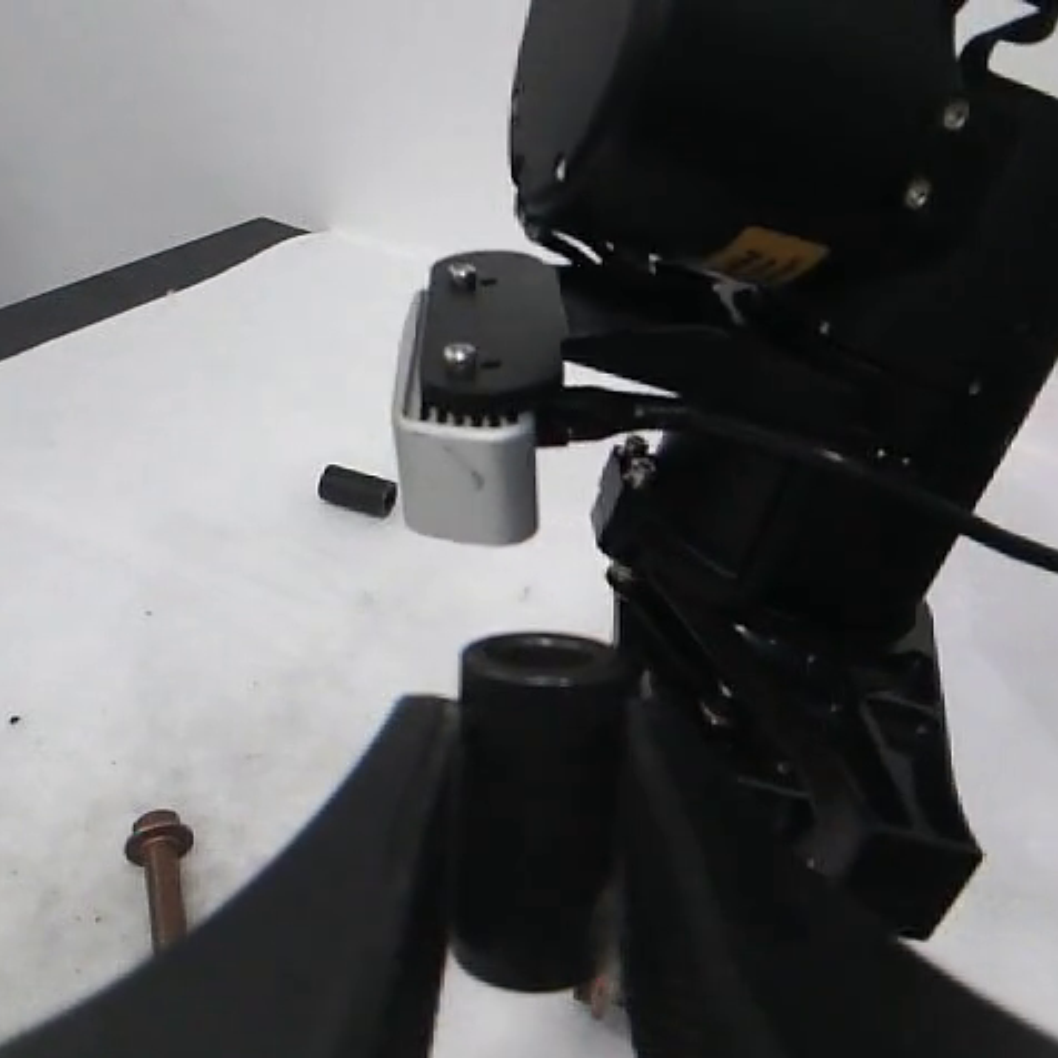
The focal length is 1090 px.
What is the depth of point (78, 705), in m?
0.394
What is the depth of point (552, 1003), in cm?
31.5
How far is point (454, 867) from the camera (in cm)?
10.7
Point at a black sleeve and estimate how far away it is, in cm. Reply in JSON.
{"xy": [536, 870], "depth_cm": 10.7}
